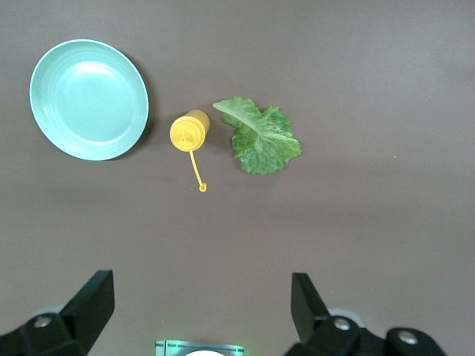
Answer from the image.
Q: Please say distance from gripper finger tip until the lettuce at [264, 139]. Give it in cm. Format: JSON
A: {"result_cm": 39.0}
